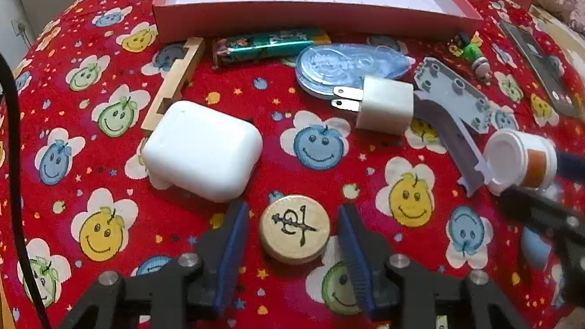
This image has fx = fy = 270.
Which is at less depth: the red patterned cloth or the red box tray?
the red patterned cloth
Does the wooden chess disc stretch wider than 10 mm?
yes
distance from the red box tray at (x=302, y=14) to the red patterned cloth at (x=261, y=324) in mm?
182 mm
